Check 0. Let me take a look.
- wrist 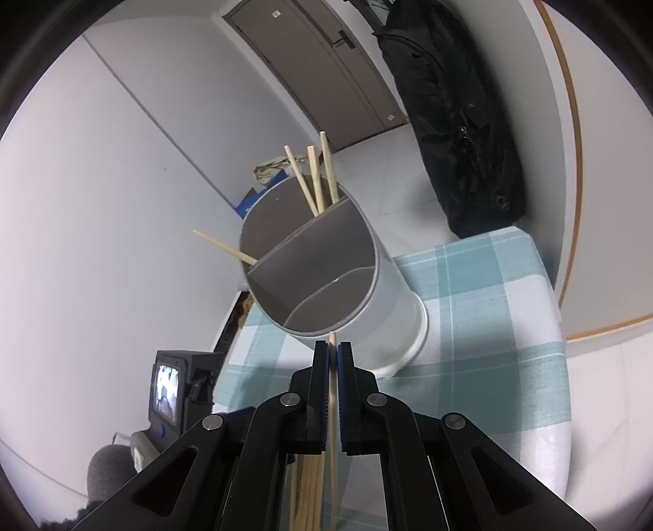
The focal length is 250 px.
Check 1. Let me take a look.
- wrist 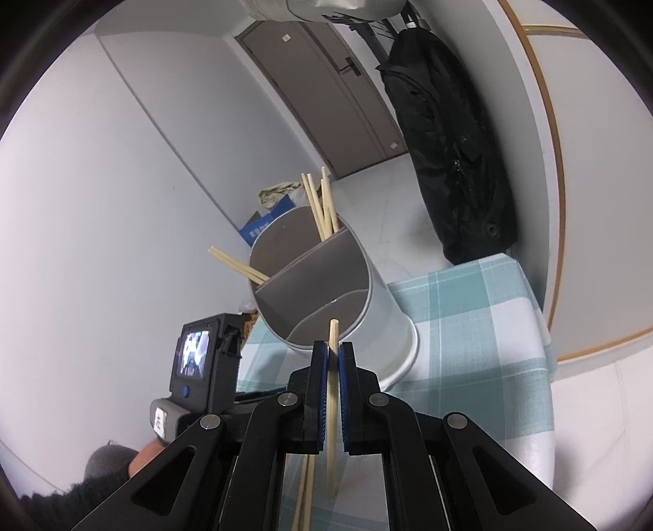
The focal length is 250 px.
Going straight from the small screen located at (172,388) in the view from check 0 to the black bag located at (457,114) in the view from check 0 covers 41.8 cm.
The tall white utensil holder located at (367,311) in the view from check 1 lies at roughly 18.9 cm from the camera.
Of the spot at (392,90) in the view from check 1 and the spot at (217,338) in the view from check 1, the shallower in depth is the spot at (217,338) in the view from check 1.
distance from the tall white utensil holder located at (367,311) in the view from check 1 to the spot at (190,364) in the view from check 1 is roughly 16.0 cm
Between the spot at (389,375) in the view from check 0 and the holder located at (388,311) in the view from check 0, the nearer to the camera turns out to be the holder located at (388,311) in the view from check 0.
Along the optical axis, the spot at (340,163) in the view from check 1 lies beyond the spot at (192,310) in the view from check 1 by 131.7 cm.
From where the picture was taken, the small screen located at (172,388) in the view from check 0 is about 15.3 cm away.
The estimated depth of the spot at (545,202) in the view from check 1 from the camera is 18.7 cm.
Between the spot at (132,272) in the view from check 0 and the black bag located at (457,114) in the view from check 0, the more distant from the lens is the spot at (132,272) in the view from check 0.
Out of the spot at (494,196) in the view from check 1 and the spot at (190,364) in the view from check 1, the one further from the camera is the spot at (494,196) in the view from check 1.
